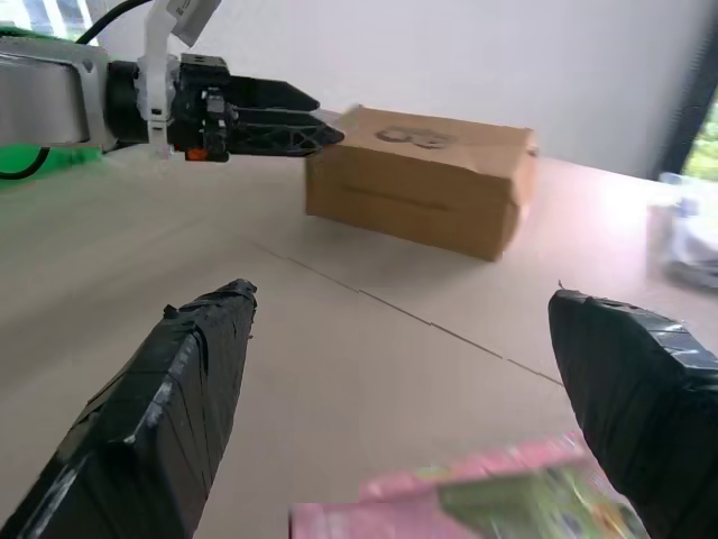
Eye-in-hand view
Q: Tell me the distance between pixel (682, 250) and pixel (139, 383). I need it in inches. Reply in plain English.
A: Between pixel (682, 250) and pixel (139, 383), the distance is 17.2in.
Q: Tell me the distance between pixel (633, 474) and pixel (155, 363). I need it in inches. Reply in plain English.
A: Between pixel (633, 474) and pixel (155, 363), the distance is 3.0in.
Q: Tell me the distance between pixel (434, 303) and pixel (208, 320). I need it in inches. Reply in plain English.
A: Between pixel (434, 303) and pixel (208, 320), the distance is 11.3in.
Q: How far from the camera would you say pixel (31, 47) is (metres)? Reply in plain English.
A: Pixel (31, 47) sits 0.243m from the camera.
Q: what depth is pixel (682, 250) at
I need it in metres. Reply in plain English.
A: Along the camera's viewing axis, pixel (682, 250) is 0.371m out.
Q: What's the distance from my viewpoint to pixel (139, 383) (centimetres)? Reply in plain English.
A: The camera sees pixel (139, 383) at a depth of 6.1cm.
